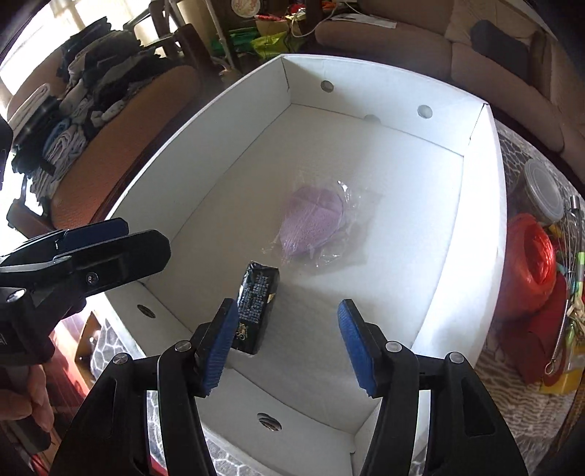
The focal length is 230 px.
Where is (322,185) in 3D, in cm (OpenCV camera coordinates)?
(4.2, -6.8, 26.1)

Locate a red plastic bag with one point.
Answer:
(529, 256)

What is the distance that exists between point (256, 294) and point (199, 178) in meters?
0.18

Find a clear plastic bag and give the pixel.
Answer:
(311, 223)

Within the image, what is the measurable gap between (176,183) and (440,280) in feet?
1.01

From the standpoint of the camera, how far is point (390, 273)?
0.21 m

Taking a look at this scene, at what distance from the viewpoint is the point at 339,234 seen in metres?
0.23

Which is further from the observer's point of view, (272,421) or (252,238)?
(252,238)

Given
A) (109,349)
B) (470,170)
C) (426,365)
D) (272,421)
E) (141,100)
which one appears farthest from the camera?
(141,100)

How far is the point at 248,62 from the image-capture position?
102.9 centimetres

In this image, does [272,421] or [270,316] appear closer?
[272,421]

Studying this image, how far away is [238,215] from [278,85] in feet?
0.73

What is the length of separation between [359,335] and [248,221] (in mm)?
202

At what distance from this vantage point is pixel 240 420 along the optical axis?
118 millimetres

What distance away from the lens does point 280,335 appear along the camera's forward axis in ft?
0.66

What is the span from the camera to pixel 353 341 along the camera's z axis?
0.09 meters

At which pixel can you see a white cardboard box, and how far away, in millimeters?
(479, 238), 119 millimeters

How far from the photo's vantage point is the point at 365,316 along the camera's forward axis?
195 mm

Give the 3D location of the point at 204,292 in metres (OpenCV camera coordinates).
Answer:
(-0.092, 0.054, 0.234)

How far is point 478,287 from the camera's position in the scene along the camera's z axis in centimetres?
9.7

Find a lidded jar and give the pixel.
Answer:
(540, 190)
